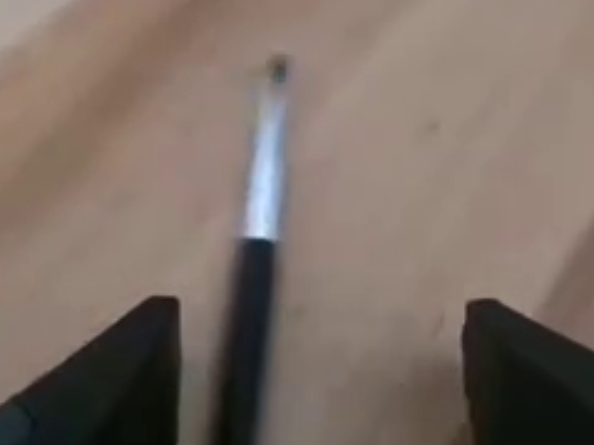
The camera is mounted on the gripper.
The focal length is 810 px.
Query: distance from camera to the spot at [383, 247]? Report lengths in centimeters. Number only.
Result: 12.7
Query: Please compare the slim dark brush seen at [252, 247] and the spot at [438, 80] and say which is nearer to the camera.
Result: slim dark brush seen at [252, 247]
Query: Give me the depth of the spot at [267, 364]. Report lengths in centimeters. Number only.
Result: 11.4
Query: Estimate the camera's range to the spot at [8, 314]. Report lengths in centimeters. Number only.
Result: 11.1
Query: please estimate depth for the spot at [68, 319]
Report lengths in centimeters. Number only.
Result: 11.2
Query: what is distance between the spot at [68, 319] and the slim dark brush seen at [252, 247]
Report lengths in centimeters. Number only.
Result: 2.9
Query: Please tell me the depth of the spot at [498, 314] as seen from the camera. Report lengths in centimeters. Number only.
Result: 10.1
